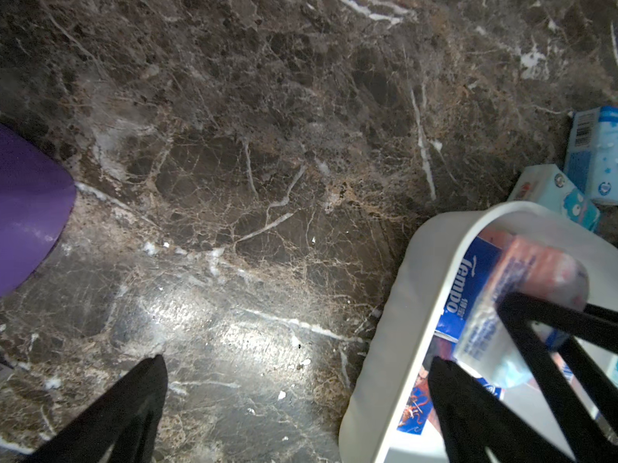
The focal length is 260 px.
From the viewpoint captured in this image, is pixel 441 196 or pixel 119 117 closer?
pixel 119 117

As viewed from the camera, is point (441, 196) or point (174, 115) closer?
point (174, 115)

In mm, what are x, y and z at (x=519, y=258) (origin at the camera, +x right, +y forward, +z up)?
(124, 157, -15)

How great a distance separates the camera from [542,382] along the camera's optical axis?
0.415ft

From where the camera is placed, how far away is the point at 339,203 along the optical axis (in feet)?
0.660

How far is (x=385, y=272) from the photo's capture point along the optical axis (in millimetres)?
217

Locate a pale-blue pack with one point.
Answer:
(607, 157)

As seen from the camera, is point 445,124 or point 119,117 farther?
point 445,124

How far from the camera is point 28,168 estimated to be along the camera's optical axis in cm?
13.6

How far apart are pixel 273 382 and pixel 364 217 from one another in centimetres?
14.1

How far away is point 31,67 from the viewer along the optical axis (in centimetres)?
14.7

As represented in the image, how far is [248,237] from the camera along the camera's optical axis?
18.8cm

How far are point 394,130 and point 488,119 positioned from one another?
0.089 metres

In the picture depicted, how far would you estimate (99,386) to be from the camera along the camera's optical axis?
0.177m

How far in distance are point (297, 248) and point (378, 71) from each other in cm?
14.0

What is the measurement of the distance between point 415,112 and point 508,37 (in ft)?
0.340

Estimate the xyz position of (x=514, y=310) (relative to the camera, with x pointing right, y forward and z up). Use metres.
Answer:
(0.118, 0.154, -0.043)

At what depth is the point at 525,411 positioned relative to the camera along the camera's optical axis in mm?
221
